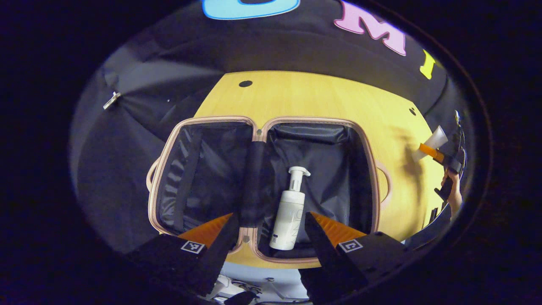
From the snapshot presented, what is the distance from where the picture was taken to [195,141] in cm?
28.8

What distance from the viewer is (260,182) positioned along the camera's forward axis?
220 mm

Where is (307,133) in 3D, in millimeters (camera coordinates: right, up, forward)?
(75, 57, 302)

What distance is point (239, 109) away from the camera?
0.413 meters

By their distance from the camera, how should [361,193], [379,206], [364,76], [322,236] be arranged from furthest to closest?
1. [364,76]
2. [361,193]
3. [379,206]
4. [322,236]

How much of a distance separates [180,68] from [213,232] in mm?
702

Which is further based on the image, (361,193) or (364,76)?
(364,76)

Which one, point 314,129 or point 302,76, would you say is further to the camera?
point 302,76

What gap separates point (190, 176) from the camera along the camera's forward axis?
0.252m

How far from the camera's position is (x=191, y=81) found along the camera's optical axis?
481mm

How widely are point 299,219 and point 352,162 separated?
0.186m

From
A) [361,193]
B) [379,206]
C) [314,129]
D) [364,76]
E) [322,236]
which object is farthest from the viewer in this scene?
[364,76]

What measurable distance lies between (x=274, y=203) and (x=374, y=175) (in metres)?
0.204

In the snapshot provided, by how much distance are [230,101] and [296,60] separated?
1.068ft

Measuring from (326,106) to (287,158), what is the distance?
263 millimetres

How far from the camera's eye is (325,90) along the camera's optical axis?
1.470 feet

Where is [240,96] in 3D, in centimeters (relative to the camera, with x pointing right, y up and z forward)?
(-12.2, 24.3, 44.6)

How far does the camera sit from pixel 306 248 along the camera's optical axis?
7.43 inches

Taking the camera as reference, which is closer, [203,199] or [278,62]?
[203,199]

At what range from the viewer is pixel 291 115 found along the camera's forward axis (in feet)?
1.294

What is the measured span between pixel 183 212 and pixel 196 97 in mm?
644

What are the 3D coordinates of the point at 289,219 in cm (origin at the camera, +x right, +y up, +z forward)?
(2.5, -12.0, 20.3)

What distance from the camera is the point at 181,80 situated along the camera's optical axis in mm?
437
